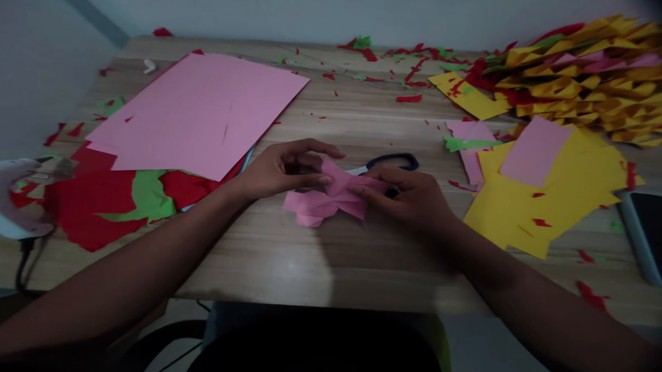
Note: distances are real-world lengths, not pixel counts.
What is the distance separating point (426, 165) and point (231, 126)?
31.8 cm

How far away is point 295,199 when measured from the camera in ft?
0.705

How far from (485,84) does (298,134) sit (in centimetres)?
37.2

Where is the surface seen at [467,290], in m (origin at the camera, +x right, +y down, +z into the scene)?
(0.160, 0.164, 0.224)

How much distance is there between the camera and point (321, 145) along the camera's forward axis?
17.7 cm

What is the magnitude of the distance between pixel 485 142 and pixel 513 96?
0.471 ft

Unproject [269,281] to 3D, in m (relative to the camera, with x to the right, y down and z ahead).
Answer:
(-0.075, 0.153, 0.213)

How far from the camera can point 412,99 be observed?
31.2 centimetres

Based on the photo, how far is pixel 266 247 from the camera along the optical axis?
222 mm

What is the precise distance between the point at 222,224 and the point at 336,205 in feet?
0.456

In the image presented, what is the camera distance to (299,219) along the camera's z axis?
0.224 metres

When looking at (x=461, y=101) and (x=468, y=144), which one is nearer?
(x=468, y=144)

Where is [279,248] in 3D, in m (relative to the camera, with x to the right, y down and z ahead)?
(-0.066, 0.106, 0.224)

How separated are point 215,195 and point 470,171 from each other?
13.91 inches

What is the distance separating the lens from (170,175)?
0.231 meters

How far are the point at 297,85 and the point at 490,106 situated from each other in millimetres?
348

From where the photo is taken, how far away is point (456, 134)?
293 mm

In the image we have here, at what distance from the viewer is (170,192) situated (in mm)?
227

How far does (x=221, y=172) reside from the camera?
23.6 centimetres
